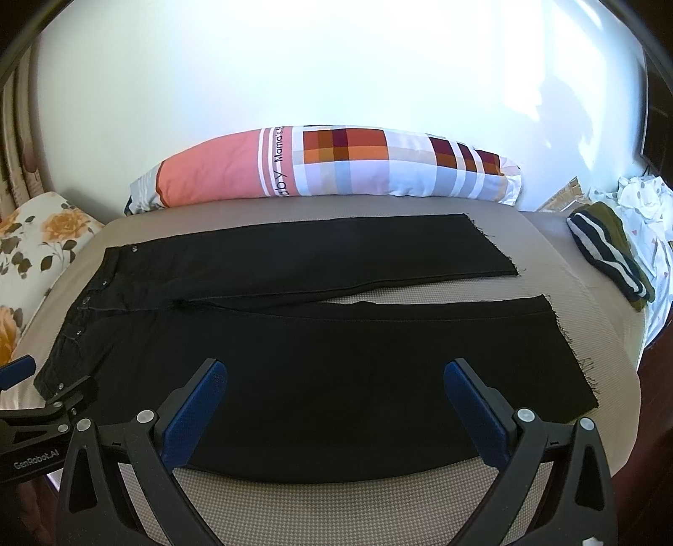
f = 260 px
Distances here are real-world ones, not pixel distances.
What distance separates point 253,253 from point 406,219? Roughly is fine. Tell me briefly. Just about 28 cm.
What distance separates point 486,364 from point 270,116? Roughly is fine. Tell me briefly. Just about 63 cm.
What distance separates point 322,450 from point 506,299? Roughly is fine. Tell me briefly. Just about 31 cm.
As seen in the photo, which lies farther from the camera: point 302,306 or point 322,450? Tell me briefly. My answer is point 302,306.
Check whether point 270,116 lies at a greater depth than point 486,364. Yes.
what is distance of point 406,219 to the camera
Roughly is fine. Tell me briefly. The camera is 46 cm from point 406,219.
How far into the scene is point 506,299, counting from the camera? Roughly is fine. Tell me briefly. 31 cm from the camera.
